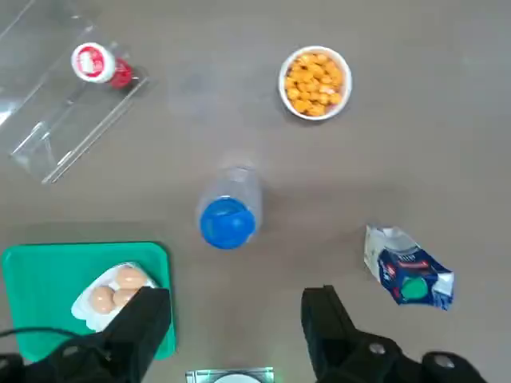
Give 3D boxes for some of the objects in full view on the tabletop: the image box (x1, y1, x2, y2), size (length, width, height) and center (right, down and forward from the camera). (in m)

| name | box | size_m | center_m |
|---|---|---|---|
| clear plastic container | [197, 167, 262, 250] | [0.077, 0.071, 0.250] | [-0.029, 0.009, 0.483] |

